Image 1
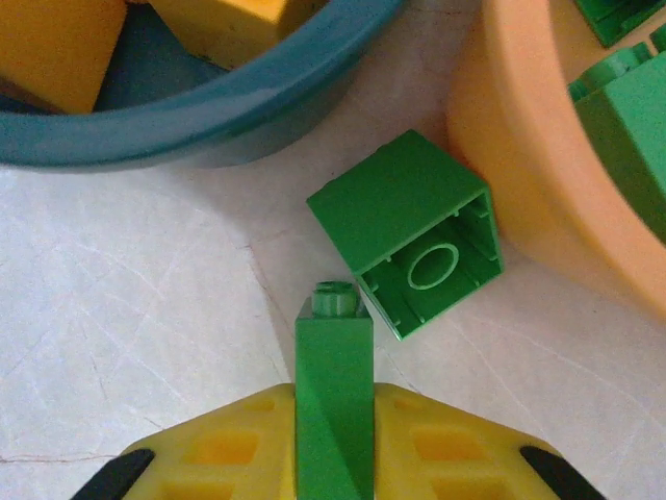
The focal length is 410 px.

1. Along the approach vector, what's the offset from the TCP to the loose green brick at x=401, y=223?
0.010 m
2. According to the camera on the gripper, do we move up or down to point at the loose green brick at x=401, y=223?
up
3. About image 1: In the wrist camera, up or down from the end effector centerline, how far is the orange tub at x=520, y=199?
0.050 m up
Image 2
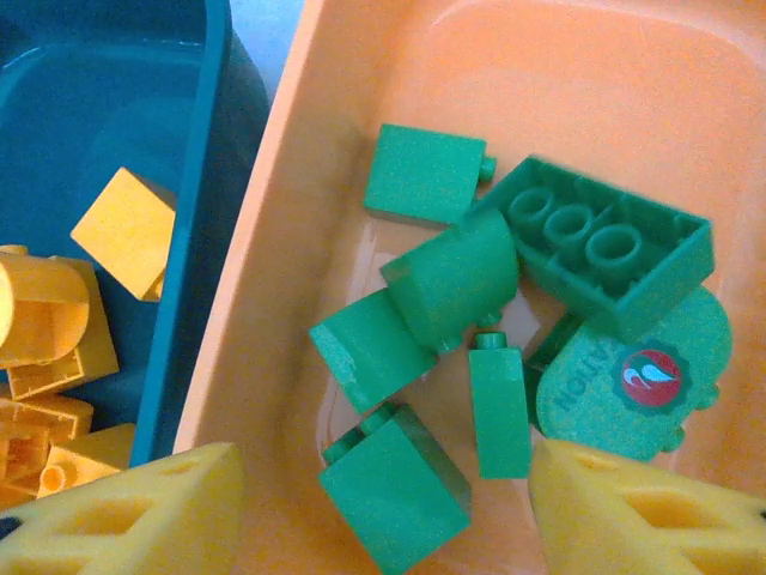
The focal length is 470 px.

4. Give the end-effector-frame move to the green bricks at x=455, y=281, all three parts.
0.020 m right / 0.016 m up / 0.052 m forward
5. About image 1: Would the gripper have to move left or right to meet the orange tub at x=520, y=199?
right
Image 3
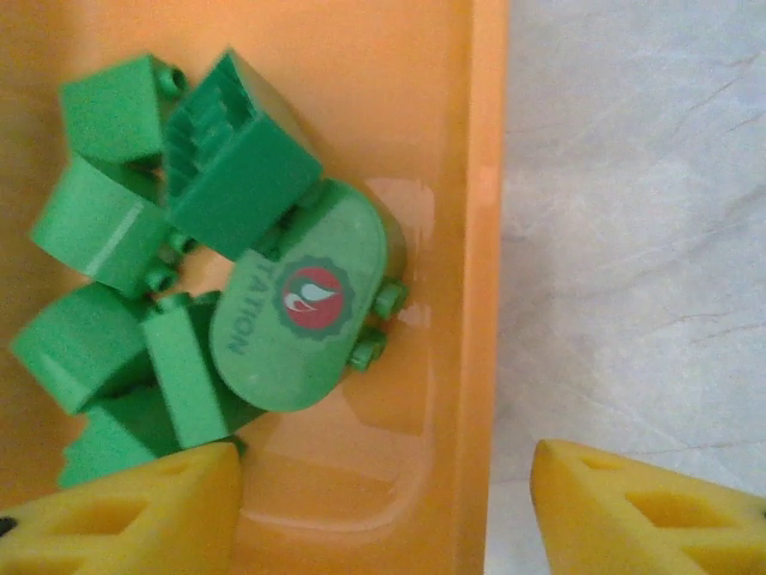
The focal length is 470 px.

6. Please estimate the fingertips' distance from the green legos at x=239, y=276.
0.062 m
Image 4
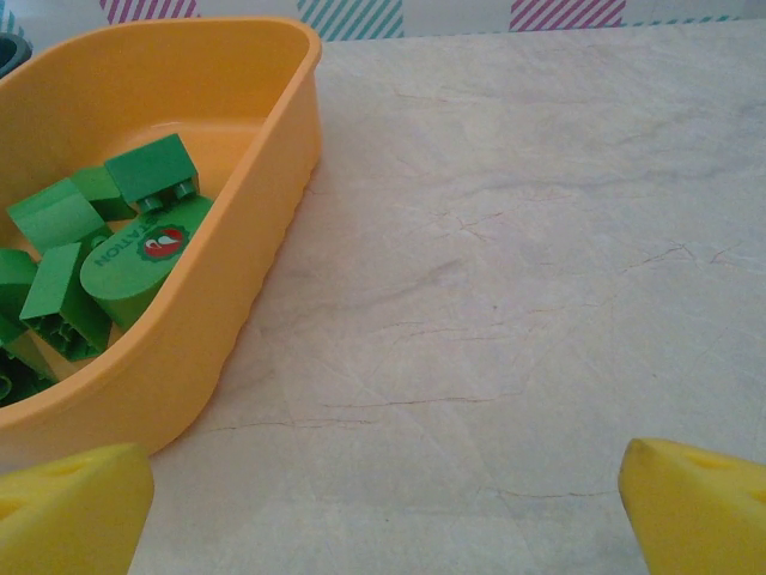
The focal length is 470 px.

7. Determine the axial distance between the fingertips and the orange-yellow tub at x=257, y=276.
0.113 m
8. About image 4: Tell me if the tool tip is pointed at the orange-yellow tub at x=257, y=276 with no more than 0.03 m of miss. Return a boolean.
false
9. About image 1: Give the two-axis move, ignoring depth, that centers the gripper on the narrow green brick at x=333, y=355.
0.000 m left / 0.020 m up
